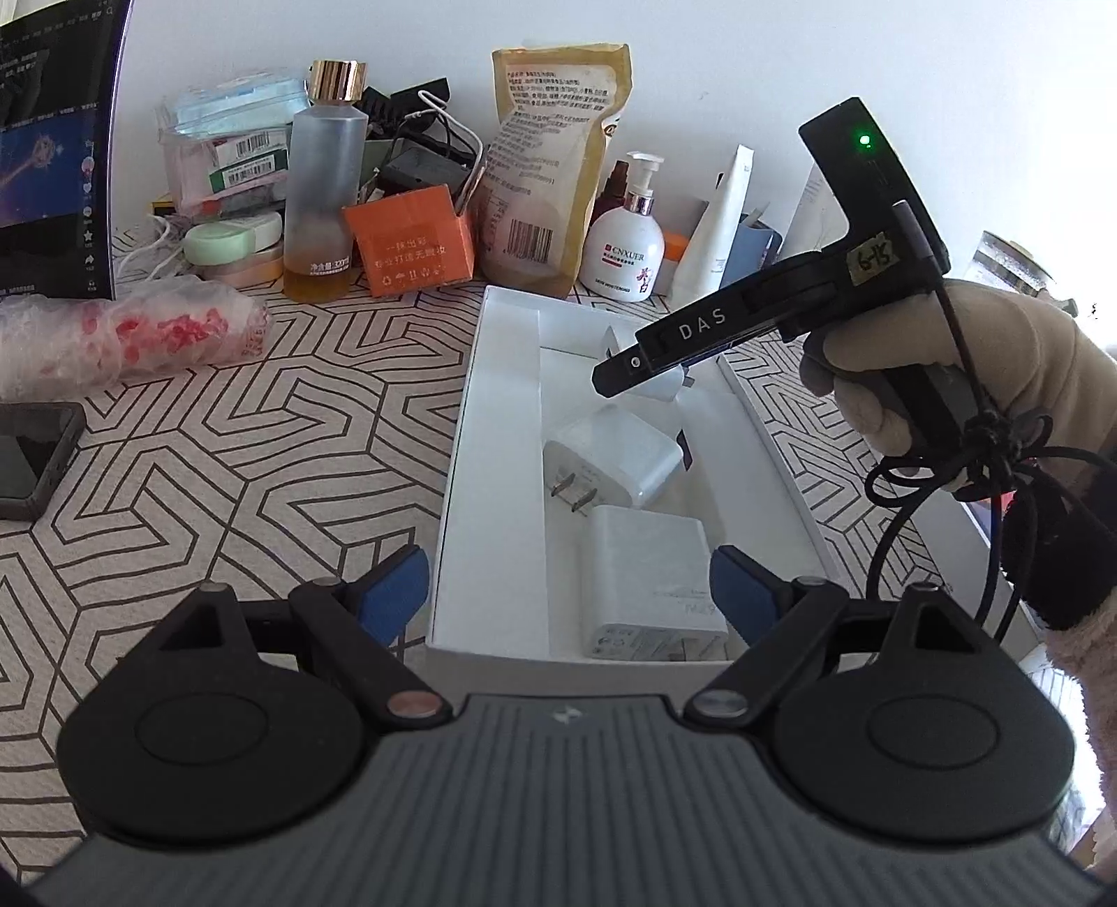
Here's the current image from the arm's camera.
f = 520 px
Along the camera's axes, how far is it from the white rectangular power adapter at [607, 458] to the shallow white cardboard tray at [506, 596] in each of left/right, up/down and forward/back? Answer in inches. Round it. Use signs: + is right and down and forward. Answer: -2, 2, -3
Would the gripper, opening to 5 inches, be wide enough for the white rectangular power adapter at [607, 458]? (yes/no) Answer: yes
